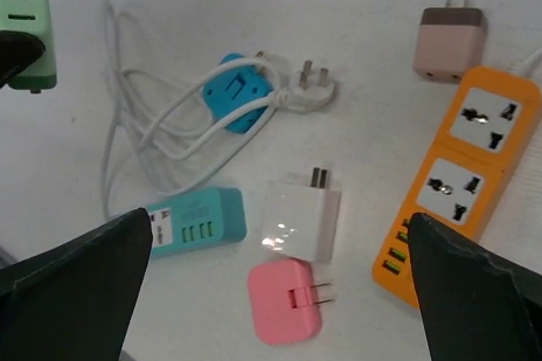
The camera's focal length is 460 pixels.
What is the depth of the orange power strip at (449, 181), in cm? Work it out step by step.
Real size ≈ 5.2 cm
Edge pixels: (421, 168), (496, 205)
Apparent size = √((496 − 421)² + (205 − 168)²) = 84 px
Distance from the camera = focal length × real size / apparent size = 460 × 5.2 / 84 = 28.5 cm
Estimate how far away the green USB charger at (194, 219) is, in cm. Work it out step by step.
Real size ≈ 5.0 cm
Edge pixels: (190, 193), (200, 248)
Apparent size = √((200 − 190)² + (248 − 193)²) = 56 px
Distance from the camera = focal length × real size / apparent size = 460 × 5.0 / 56 = 41.1 cm
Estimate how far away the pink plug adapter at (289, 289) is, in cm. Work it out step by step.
Real size ≈ 6.5 cm
Edge pixels: (284, 258), (298, 341)
Apparent size = √((298 − 284)² + (341 − 258)²) = 84 px
Distance from the camera = focal length × real size / apparent size = 460 × 6.5 / 84 = 35.6 cm
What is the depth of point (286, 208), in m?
0.359
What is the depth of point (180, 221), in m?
0.416
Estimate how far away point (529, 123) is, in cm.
27.1
